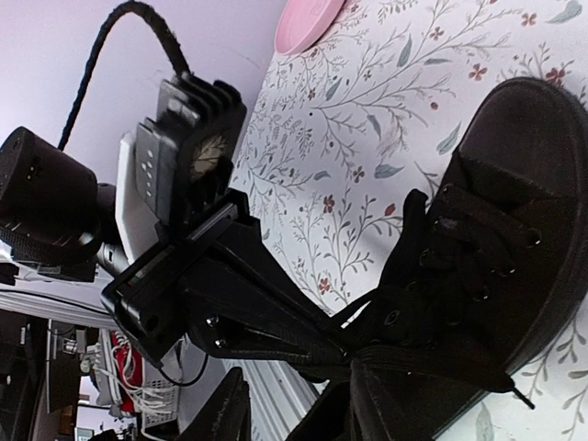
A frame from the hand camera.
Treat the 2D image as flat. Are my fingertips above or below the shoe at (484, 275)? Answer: Below.
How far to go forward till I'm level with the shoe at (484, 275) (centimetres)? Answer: Roughly 3.1 cm.
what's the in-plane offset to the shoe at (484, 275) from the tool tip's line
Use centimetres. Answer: 7.9 cm right, 1.7 cm up.
